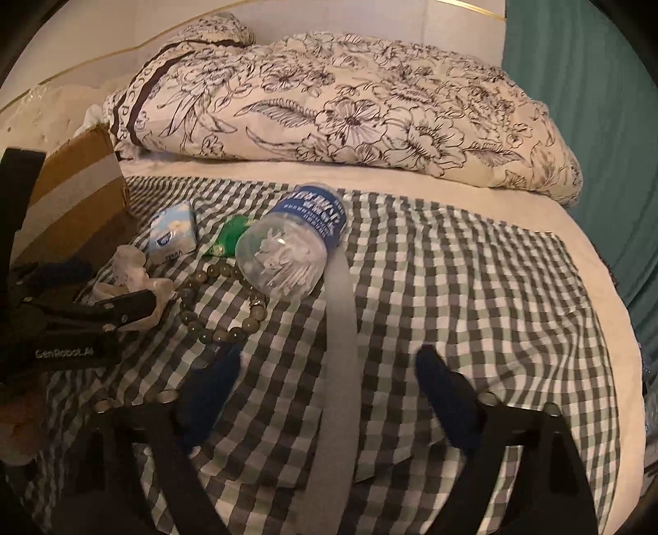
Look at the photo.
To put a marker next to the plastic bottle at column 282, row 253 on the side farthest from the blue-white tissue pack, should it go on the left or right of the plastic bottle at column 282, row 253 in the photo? Right.
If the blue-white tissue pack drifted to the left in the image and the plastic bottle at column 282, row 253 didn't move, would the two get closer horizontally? No.
